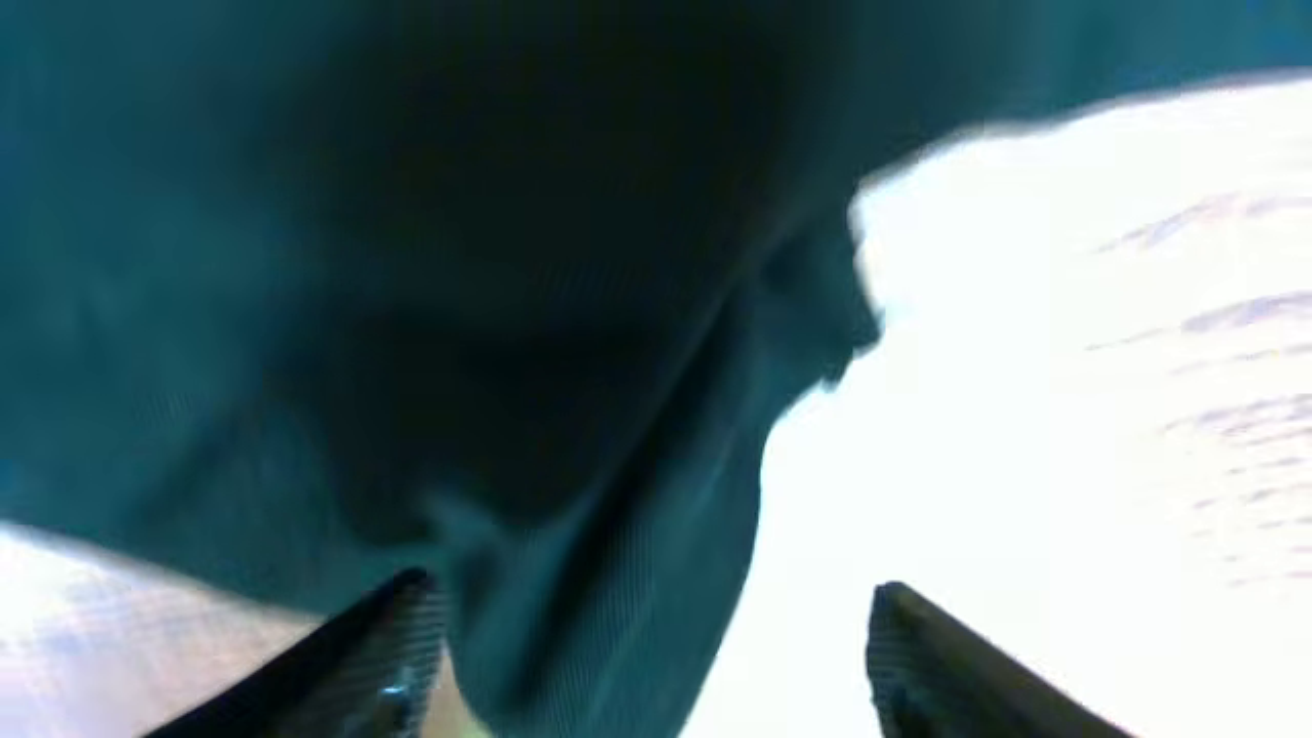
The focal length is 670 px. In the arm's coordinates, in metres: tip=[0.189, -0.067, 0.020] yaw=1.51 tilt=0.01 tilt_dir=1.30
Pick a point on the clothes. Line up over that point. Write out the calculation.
Clothes: pixel (411, 267)
Spot straight below the gripper: (652, 513)
Offset right in the image ≈ -0.038 m
Offset up in the image ≈ 0.041 m
Image right, in the arm's axes = (cos(yaw), sin(yaw)) = (cos(1.51), sin(1.51)) = (0.061, 0.998)
Image up, in the arm's axes = (-sin(yaw), cos(yaw)) = (-0.998, 0.061)
Move = offset right × image right + offset up × image up = -0.038 × (0.061, 0.998) + 0.041 × (-0.998, 0.061) = (-0.043, -0.035) m
Target = tip + move = (0.189, -0.067) + (-0.043, -0.035) = (0.146, -0.102) m
Length of the move = √((-0.043)² + (-0.035)²) = 0.055 m
Already lined up (within 0.02 m)? 0.055 ≥ 0.02, so no
